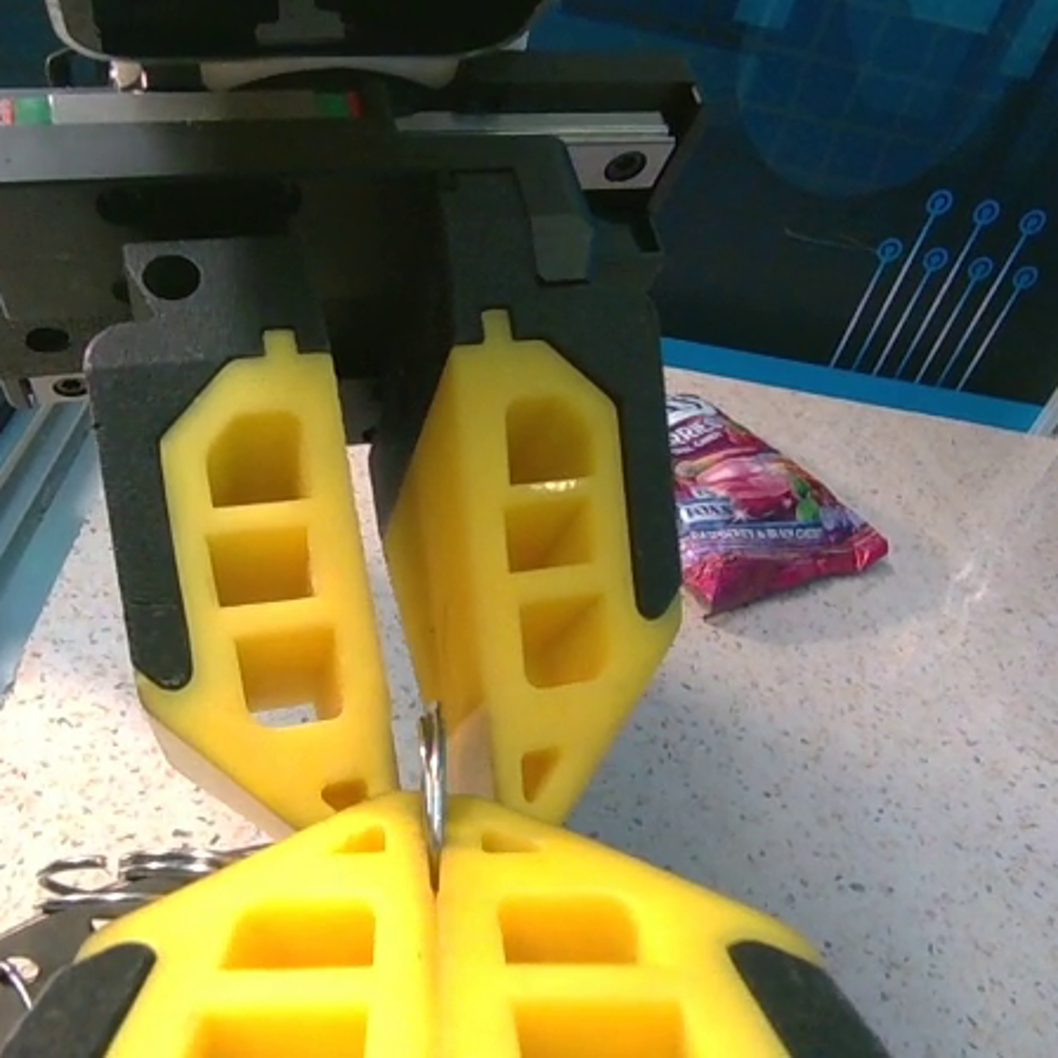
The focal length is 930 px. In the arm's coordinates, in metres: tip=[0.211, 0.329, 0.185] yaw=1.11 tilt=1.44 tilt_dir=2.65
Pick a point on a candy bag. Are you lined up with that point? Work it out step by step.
Candy bag: pixel (763, 527)
Going straight down, the gripper lands: below the image
Error right in the image ≈ 0.193 m
Error up in the image ≈ 0.299 m
Image right, in the arm's axes = (cos(yaw), sin(yaw)) = (cos(1.11), sin(1.11)) = (0.445, 0.896)
Image up, in the arm's axes = (-sin(yaw), cos(yaw)) = (-0.896, 0.445)
Move = error right × image right + error up × image up = 0.193 × (0.445, 0.896) + 0.299 × (-0.896, 0.445) = (-0.182, 0.306) m
Goal = tip + move = (0.211, 0.329) + (-0.182, 0.306) = (0.029, 0.635) m
Distance to move = √((-0.182)² + 0.306²) = 0.356 m
Lined up (within 0.02 m)? 0.356 ≥ 0.02, so no
